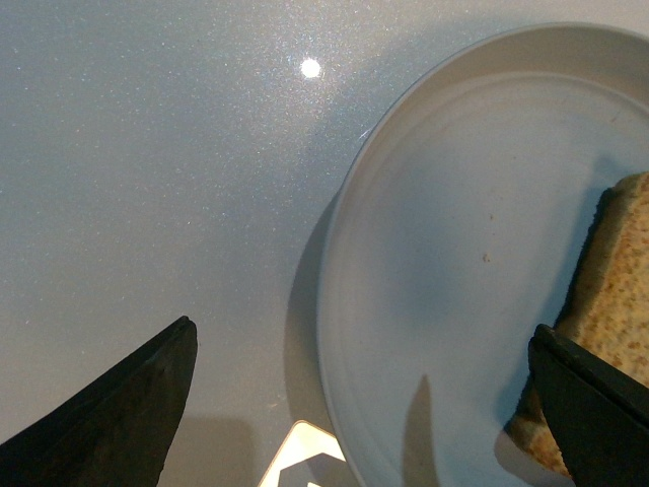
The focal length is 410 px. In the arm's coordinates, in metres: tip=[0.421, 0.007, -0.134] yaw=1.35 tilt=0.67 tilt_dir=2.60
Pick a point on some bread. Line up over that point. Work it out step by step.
Bread: pixel (604, 314)
Where the gripper would land: (323, 323)
Error right in the image ~ 0.094 m
Error up in the image ~ 0.005 m
Image right, in the arm's axes = (cos(yaw), sin(yaw)) = (cos(1.35), sin(1.35)) = (0.219, 0.976)
Image up, in the arm's axes = (-sin(yaw), cos(yaw)) = (-0.976, 0.219)
Move = error right * image right + error up * image up = 0.094 * (0.219, 0.976) + 0.005 * (-0.976, 0.219) = (0.016, 0.093) m
Target = tip + move = (0.421, 0.007) + (0.016, 0.093) = (0.437, 0.100) m
Length of the move = sqrt(0.016**2 + 0.093**2) = 0.094 m
Lined up before the move (within 0.02 m)? 0.094 >= 0.02, so no
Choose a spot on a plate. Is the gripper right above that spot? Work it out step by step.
Plate: pixel (472, 190)
Where the gripper would land: (323, 323)
Error right in the image ~ 0.057 m
Error up in the image ~ 0.050 m
Image right, in the arm's axes = (cos(yaw), sin(yaw)) = (cos(1.35), sin(1.35)) = (0.219, 0.976)
Image up, in the arm's axes = (-sin(yaw), cos(yaw)) = (-0.976, 0.219)
Move = error right * image right + error up * image up = 0.057 * (0.219, 0.976) + 0.050 * (-0.976, 0.219) = (-0.036, 0.067) m
Target = tip + move = (0.421, 0.007) + (-0.036, 0.067) = (0.385, 0.074) m
Length of the move = sqrt((-0.036)**2 + 0.067**2) = 0.076 m
Lined up (within 0.02 m)? 0.076 >= 0.02, so no
